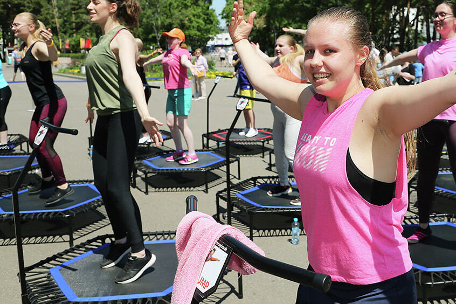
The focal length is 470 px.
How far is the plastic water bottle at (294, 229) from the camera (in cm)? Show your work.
Edges: (297, 217), (294, 244)
True span ≈ 27.3 cm
Span in the image = √((297 - 294)² + (244 - 217)²) = 27 px
Distance from the camera = focal length × true span / span in the image = 470 × 27.3 / 27 = 475.2 cm
